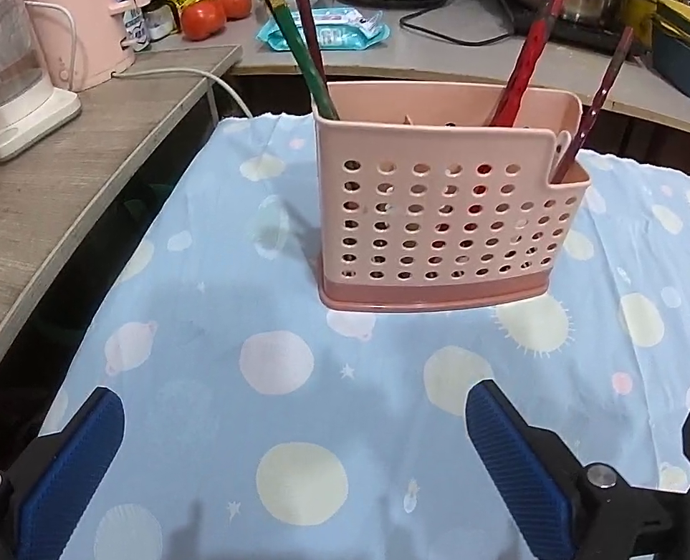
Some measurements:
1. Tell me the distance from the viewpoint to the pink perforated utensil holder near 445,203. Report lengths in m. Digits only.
0.253
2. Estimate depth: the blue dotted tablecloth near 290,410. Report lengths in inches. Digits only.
10.6
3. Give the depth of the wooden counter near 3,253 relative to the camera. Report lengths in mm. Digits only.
301
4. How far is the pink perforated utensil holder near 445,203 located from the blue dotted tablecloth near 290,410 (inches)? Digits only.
6.2
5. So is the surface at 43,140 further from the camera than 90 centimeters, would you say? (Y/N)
N
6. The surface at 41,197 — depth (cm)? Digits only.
35.4
